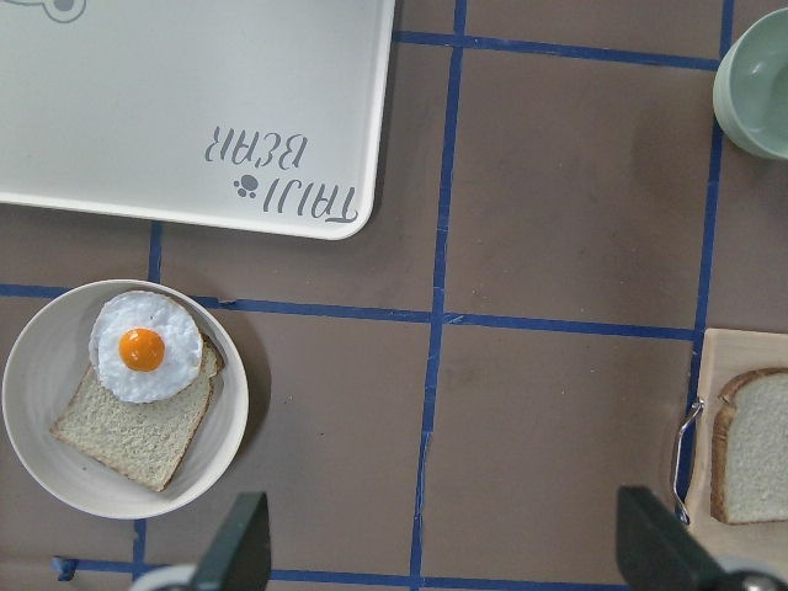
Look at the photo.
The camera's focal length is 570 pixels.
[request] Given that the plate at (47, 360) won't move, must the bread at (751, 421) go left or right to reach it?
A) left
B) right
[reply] A
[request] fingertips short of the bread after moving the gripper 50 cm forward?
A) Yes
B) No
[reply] B
